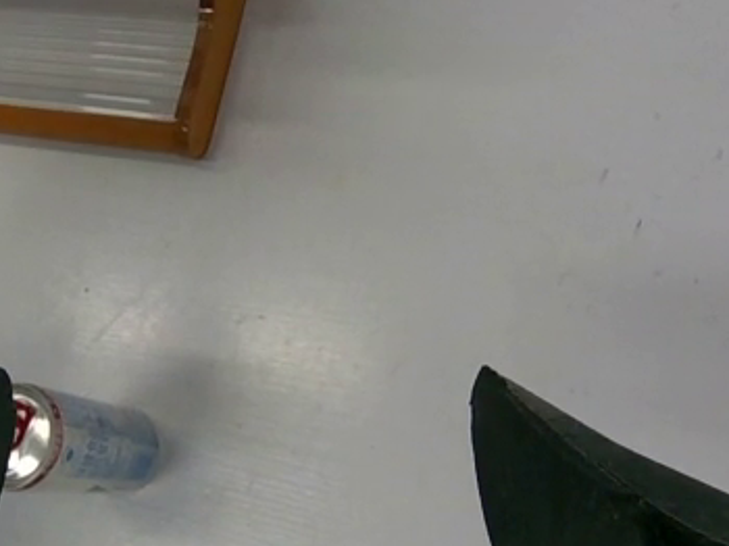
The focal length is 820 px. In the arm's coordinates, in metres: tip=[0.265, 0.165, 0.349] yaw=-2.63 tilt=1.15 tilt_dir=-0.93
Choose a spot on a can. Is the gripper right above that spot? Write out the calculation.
Can: at (76, 442)
Going straight down, the gripper lands at: (428, 471)
Gap right in the image: about -0.159 m
Gap up in the image: about 0.010 m
Image right, in the arm's axes = (cos(yaw), sin(yaw)) = (cos(-2.63), sin(-2.63)) = (-0.872, -0.490)
Image up, in the arm's axes = (-sin(yaw), cos(yaw)) = (0.490, -0.872)
Move = gap right * image right + gap up * image up = -0.159 * (-0.872, -0.490) + 0.010 * (0.490, -0.872) = (0.144, 0.069) m
Goal = tip + move = (0.265, 0.165) + (0.144, 0.069) = (0.409, 0.234) m
Length of the move = sqrt(0.144^2 + 0.069^2) = 0.160 m
Lined up (within 0.02 m)? 0.160 >= 0.02, so no
